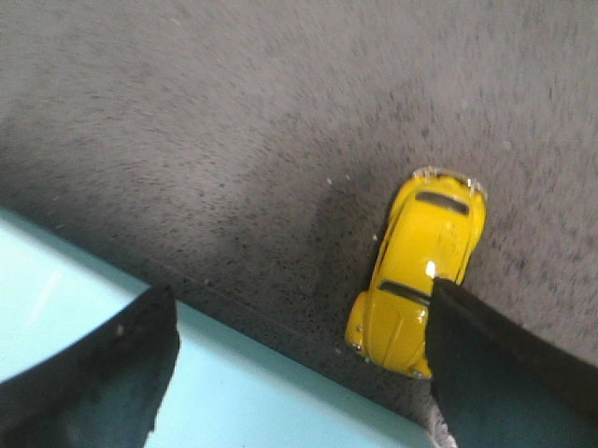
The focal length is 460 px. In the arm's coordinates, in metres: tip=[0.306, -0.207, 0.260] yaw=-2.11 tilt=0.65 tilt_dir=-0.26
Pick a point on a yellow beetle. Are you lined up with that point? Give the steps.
Yellow beetle: at (436, 218)
Spot straight below the gripper: (342, 335)
Gap right in the image ≈ 0.047 m
Gap up in the image ≈ 0.052 m
Image right, in the arm's axes = (cos(yaw), sin(yaw)) = (cos(-2.11), sin(-2.11)) = (-0.513, -0.858)
Image up, in the arm's axes = (-sin(yaw), cos(yaw)) = (0.858, -0.513)
Move = gap right · image right + gap up · image up = 0.047 · (-0.513, -0.858) + 0.052 · (0.858, -0.513) = (0.021, -0.067) m
Target = tip + move = (0.306, -0.207) + (0.021, -0.067) = (0.327, -0.274) m
Length of the move = √(0.021² + (-0.067)²) = 0.070 m
Lined up (within 0.02 m)? 0.070 ≥ 0.02, so no
